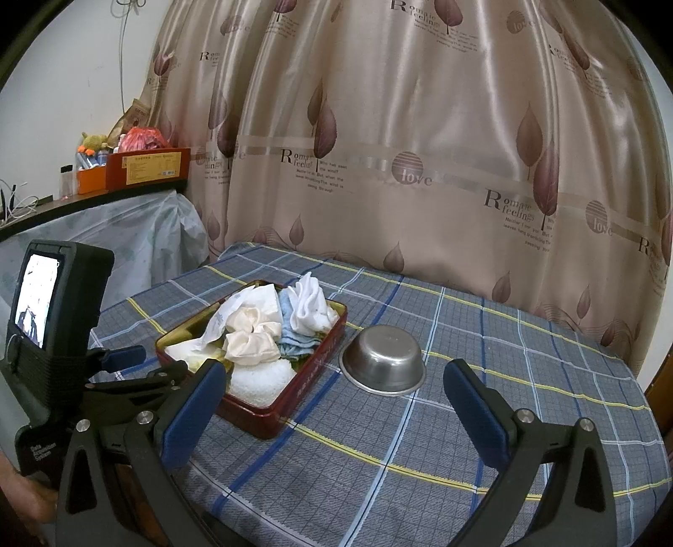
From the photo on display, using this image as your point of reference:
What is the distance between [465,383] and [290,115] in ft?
2.454

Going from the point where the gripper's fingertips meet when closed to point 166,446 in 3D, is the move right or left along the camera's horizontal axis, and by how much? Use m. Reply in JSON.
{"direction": "left", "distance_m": 0.051}

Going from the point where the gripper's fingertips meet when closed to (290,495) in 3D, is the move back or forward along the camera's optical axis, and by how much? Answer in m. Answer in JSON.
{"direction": "forward", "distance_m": 0.038}

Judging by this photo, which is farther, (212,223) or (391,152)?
(212,223)

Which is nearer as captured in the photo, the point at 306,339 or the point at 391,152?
the point at 306,339

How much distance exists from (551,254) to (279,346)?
0.599m

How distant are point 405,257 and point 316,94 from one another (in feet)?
1.602

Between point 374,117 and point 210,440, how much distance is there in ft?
2.119

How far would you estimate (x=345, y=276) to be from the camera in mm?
617

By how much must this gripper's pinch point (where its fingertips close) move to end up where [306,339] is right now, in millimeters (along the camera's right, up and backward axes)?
(-38, -34, -209)

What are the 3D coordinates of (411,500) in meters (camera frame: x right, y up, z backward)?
(0.069, -0.195, -0.168)

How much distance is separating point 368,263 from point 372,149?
11.02 inches

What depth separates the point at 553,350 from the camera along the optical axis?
405mm

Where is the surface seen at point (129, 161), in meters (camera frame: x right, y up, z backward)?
(-0.675, 0.410, -0.576)

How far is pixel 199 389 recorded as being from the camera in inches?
3.16

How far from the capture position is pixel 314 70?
0.518 metres

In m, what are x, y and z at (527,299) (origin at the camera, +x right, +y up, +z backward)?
(0.468, -0.033, -0.505)

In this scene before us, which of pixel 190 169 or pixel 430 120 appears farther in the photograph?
pixel 190 169

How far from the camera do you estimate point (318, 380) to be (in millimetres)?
314

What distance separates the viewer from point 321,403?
27.8 cm

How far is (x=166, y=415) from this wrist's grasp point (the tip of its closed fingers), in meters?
0.087

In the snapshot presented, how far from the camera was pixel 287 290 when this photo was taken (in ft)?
1.228

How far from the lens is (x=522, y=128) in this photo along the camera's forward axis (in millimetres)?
370

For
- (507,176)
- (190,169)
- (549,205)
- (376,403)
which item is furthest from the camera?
(190,169)

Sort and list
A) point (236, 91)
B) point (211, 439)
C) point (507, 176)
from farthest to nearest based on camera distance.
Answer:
1. point (236, 91)
2. point (507, 176)
3. point (211, 439)

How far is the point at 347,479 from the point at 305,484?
0.039m

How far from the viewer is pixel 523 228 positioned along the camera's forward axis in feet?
1.474
